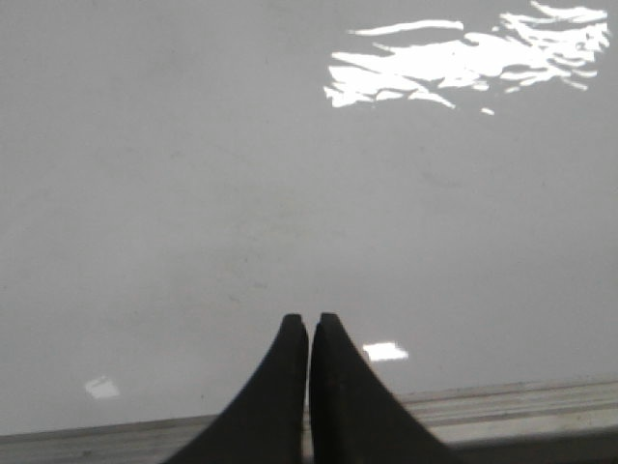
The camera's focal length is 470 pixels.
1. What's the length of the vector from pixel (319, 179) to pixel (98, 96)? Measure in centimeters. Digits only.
11.0
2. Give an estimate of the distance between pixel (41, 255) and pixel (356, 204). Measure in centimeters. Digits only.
14.0
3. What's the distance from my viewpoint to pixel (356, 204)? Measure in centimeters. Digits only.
20.4
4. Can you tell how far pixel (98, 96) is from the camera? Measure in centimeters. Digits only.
22.2
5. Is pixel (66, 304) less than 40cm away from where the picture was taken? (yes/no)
yes
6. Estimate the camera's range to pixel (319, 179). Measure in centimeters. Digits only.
20.8
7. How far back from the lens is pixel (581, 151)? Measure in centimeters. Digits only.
20.1
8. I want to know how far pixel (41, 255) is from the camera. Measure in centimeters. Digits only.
21.1
